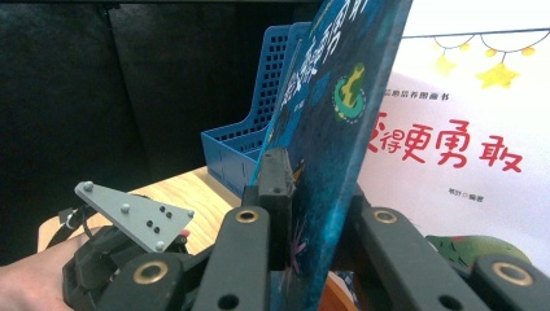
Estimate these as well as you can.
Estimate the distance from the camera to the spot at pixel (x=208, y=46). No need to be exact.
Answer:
48in.
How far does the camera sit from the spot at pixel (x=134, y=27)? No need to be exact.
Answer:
42in.
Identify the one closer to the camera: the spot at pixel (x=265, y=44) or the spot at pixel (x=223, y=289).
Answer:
The spot at pixel (x=223, y=289).
